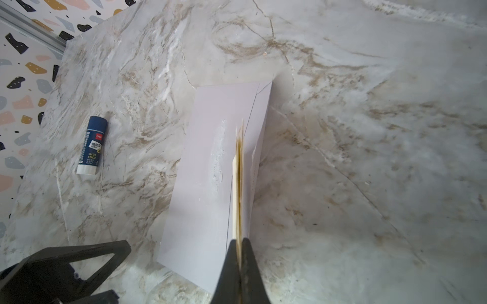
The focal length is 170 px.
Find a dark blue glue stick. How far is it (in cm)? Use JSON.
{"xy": [97, 124], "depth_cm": 30.6}
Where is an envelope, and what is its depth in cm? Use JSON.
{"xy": [196, 234], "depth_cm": 19.4}
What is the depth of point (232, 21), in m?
0.247
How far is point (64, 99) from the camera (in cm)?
44.0
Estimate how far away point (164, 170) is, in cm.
23.7
